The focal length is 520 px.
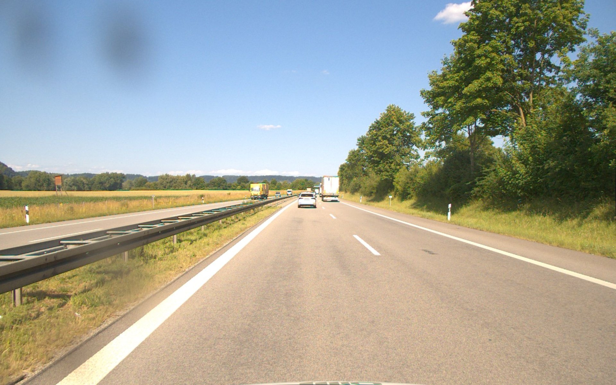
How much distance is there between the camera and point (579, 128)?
24.6 m

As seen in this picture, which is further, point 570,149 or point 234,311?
point 570,149

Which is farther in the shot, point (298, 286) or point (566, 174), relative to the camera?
point (566, 174)

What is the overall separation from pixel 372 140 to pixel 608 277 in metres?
64.2

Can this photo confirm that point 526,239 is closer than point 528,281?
No

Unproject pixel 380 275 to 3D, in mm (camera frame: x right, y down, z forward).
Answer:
(1246, 1521, 9578)

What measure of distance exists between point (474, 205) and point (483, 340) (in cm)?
3160

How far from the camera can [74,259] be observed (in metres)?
7.28

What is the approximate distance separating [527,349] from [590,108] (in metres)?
21.0

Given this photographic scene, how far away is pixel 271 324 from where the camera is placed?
5.99 m

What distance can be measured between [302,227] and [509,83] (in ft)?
60.6

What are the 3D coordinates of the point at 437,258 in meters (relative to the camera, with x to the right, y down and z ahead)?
(2.96, 1.56, 12.30)

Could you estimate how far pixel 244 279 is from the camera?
8.96 meters

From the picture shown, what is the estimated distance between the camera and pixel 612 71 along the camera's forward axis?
67.1ft

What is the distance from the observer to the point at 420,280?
901cm

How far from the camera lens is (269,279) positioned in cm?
899

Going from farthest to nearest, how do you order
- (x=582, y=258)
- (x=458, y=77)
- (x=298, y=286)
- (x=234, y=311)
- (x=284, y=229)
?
(x=458, y=77) → (x=284, y=229) → (x=582, y=258) → (x=298, y=286) → (x=234, y=311)

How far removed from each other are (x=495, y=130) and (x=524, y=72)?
4251 mm

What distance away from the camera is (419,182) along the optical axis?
50321mm

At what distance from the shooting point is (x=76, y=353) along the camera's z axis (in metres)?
4.87

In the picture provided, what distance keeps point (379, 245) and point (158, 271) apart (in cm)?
750

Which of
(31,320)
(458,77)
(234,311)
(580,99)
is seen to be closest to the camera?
(31,320)

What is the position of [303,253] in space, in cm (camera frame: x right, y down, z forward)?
(-24, 152, 1292)
